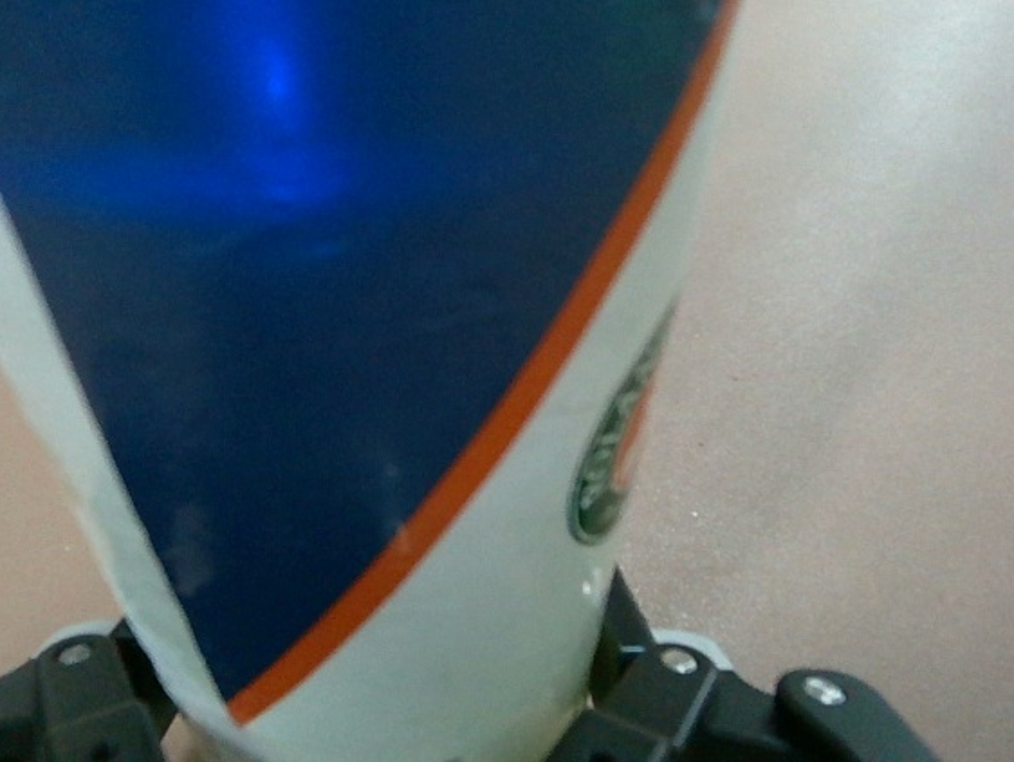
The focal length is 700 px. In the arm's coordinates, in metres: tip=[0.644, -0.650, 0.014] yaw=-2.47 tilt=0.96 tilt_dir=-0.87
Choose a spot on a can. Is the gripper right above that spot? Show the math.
Can: pixel (367, 349)
Going straight down, the gripper lands at: (403, 630)
Gap right in the image ≈ 0.005 m (measured in the arm's xy plane; from this camera angle, the point appears left of the landing spot)
Gap up in the image ≈ -0.018 m (measured in the arm's xy plane; from this camera angle, the point appears above the landing spot)
Image right, in the arm's axes = (cos(yaw), sin(yaw)) = (cos(-2.47), sin(-2.47)) = (-0.783, -0.622)
Image up, in the arm's axes = (-sin(yaw), cos(yaw)) = (0.622, -0.783)
Move = gap right · image right + gap up · image up = 0.005 · (-0.783, -0.622) + (-0.018) · (0.622, -0.783) = (-0.015, 0.011) m
Target = tip + move = (0.644, -0.650) + (-0.015, 0.011) = (0.629, -0.639) m
Length of the move = √((-0.015)² + 0.011²) = 0.019 m
Lined up (within 0.02 m)? 0.019 < 0.02, so yes
